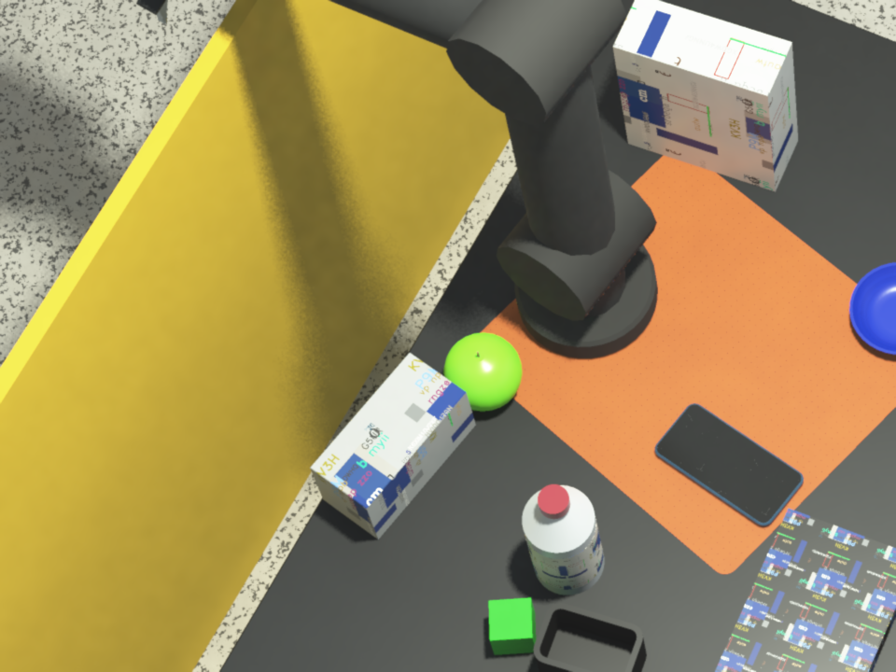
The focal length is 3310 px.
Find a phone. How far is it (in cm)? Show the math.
Position in the image: (729, 465)
Edge pixels: (672, 425), (786, 503)
Apparent size = √((786 − 672)² + (503 − 425)²) = 138 px
Actual size ≈ 14.0 cm
Depth = focal length × actual size ÷ apparent size = 3310 × 14.0 ÷ 138 = 335.8 cm
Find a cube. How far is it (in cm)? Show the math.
Position in the image: (511, 625)
Edge pixels: (510, 600), (514, 653)
Apparent size = √((514 − 510)² + (653 − 600)²) = 53 px
Actual size ≈ 5.2 cm
Depth = focal length × actual size ÷ apparent size = 3310 × 5.2 ÷ 53 = 324.8 cm
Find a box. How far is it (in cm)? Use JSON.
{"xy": [707, 91], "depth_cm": 326.2}
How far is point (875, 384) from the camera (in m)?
3.289
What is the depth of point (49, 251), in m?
4.181
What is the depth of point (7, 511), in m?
3.258
